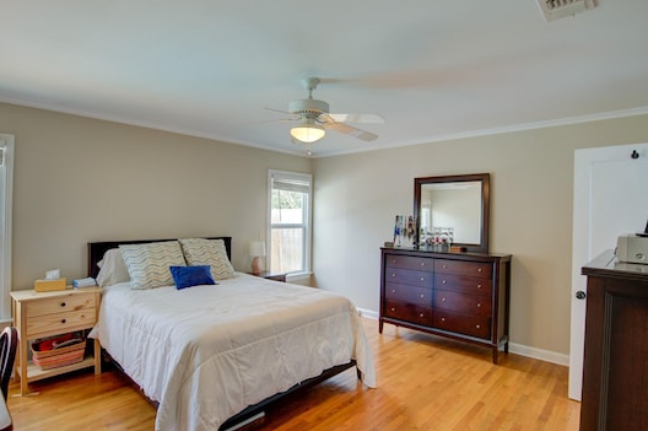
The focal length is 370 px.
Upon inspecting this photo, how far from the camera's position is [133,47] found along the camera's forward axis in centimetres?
213

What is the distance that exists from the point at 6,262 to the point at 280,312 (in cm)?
247

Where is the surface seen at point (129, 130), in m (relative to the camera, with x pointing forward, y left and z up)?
(3.83, 2.10, 0.91)

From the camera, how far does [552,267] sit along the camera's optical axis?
3903 millimetres

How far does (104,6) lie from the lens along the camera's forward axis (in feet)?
5.57

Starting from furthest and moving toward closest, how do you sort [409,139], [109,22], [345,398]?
[409,139] > [345,398] > [109,22]

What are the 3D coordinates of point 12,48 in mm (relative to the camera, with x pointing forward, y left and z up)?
(2116, 1895, 1014)

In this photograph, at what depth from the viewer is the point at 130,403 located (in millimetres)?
2741

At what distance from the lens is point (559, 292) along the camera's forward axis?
12.7 ft

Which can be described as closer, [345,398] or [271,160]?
[345,398]

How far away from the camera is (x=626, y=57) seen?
7.69 ft

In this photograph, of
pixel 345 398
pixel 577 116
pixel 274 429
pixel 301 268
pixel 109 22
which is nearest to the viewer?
pixel 109 22

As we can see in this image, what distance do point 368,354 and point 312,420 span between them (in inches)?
30.7

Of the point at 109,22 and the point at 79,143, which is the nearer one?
the point at 109,22

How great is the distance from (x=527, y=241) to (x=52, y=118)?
16.0 ft

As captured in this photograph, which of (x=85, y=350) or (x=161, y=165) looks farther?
(x=161, y=165)

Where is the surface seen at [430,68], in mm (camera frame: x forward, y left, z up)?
(2487, -693, 972)

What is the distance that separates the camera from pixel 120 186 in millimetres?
3757

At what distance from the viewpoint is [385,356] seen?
3890 mm

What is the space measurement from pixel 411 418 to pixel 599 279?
6.69ft

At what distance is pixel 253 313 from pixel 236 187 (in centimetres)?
263

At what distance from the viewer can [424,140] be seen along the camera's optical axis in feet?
15.5

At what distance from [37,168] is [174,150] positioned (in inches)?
54.6
